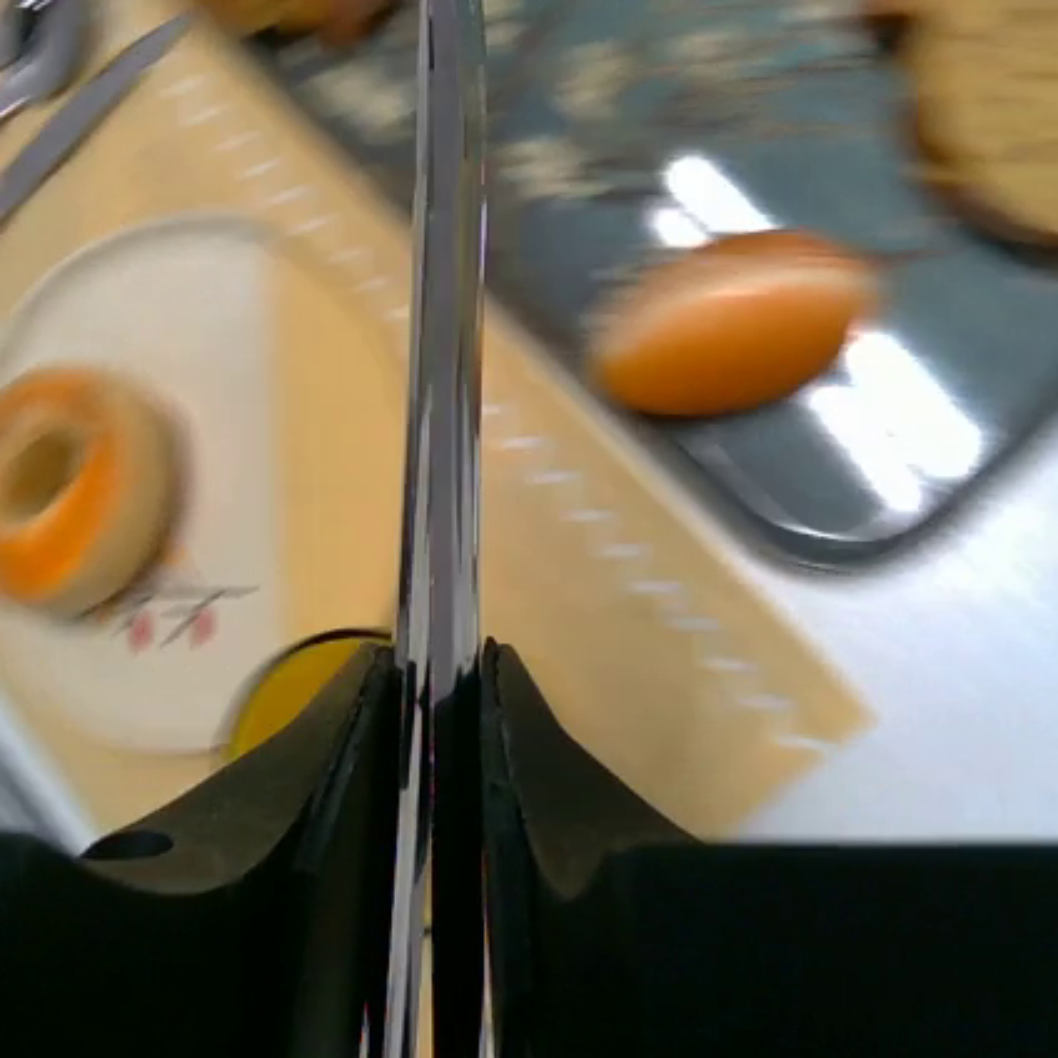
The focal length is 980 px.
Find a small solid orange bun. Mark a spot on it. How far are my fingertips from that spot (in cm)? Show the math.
Where the fingertips would meet: pixel (438, 668), depth ≈ 14.9 cm
Small solid orange bun: pixel (732, 325), depth ≈ 27.7 cm
Ahead = object depth - fingertip depth = 27.7 - 14.9 = 12.8 cm
Right of the fingertips ≈ 7.8 cm
Down from the fingertips ≈ -8.3 cm
Distance = √(ahead² + right² + down²) = √(12.8² + 7.8² + (-8.3)²) = 17.1 cm
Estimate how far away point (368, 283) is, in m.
0.362
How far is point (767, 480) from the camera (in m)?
0.320
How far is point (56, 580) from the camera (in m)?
0.348
